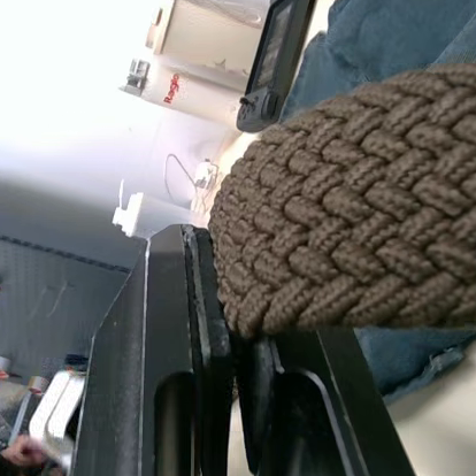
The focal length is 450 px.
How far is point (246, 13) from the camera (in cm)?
67.1
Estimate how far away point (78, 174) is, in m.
1.020
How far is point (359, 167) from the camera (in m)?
0.058
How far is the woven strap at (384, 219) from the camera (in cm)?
5.9
